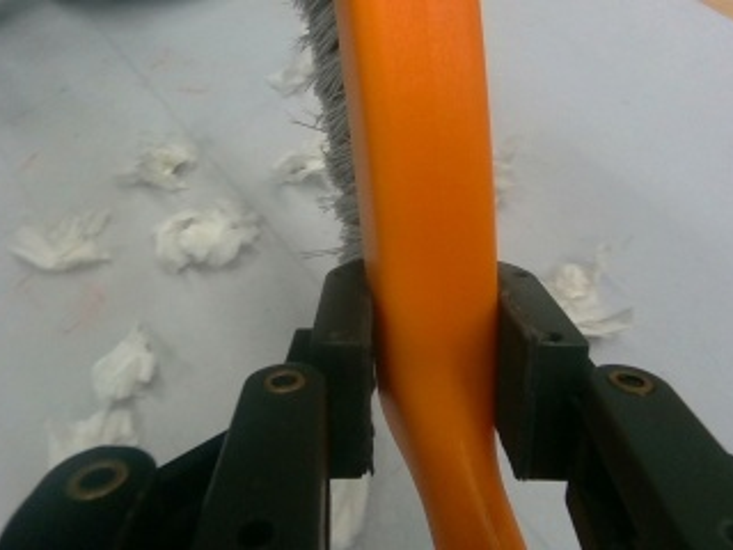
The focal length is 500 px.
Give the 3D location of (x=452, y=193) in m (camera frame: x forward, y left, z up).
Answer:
(0.082, -0.014, 0.013)

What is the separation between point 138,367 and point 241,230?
8.1 cm

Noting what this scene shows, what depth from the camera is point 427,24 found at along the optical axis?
0.08 meters

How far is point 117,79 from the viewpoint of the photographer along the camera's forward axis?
1.043 feet

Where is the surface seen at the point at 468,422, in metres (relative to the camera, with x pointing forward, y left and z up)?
(0.089, -0.018, -0.027)

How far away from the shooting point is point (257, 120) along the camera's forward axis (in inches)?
11.49

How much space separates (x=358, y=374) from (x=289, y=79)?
0.871ft

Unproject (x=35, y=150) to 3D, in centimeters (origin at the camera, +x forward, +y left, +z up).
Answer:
(29.7, 19.5, 7.4)

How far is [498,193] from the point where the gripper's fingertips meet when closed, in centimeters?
15.8

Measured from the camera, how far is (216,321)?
0.778 ft

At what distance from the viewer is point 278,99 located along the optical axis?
29.8 cm

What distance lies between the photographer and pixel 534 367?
0.07 metres

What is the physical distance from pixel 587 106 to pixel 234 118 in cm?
20.2

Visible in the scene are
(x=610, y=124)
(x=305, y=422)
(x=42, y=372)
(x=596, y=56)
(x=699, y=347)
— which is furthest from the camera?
(x=596, y=56)

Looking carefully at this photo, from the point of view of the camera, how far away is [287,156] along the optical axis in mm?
274

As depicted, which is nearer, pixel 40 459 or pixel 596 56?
pixel 40 459

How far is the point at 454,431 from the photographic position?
0.09 meters

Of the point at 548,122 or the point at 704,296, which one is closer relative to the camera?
the point at 704,296

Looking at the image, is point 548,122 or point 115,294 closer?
point 115,294

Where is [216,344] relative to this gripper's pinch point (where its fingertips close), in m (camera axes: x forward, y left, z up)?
(0.120, 0.081, -0.026)

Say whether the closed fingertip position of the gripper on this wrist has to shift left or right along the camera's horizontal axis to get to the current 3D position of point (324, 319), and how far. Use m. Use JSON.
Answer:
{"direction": "left", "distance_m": 0.019}

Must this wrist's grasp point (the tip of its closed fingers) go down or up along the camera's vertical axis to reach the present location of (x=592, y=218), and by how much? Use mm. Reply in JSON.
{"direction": "up", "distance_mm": 34}

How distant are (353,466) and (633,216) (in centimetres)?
22.0

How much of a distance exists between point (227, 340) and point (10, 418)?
10.1cm

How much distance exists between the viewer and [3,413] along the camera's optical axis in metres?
0.23

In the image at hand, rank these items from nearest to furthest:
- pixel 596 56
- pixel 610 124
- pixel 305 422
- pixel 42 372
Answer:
pixel 305 422 < pixel 42 372 < pixel 610 124 < pixel 596 56
